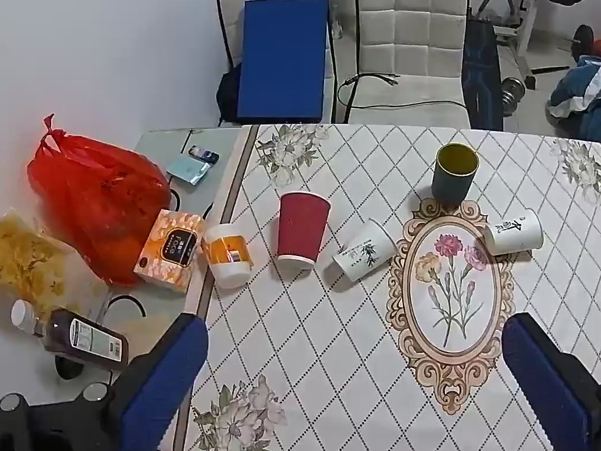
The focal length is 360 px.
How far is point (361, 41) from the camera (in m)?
1.198
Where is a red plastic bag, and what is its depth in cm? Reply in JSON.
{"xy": [96, 198], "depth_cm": 50.5}
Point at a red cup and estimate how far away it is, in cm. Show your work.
Position in the image: (301, 233)
Edge pixels: (290, 263), (308, 192)
Apparent size = √((308 - 290)² + (263 - 192)²) = 73 px
True size ≈ 11.7 cm
Distance from the camera = focal length × true size / apparent size = 360 × 11.7 / 73 = 57.7 cm
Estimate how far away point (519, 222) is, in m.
0.545
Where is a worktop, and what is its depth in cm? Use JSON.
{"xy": [327, 397], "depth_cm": 48.0}
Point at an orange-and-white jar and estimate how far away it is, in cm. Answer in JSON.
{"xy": [230, 260], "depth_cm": 53.9}
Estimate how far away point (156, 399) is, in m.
0.076
